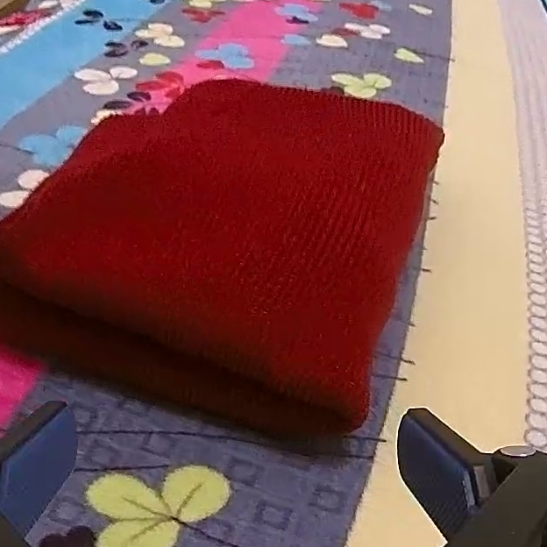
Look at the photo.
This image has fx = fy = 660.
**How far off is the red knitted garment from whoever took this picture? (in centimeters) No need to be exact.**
About 38 centimeters

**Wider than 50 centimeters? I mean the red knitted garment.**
No

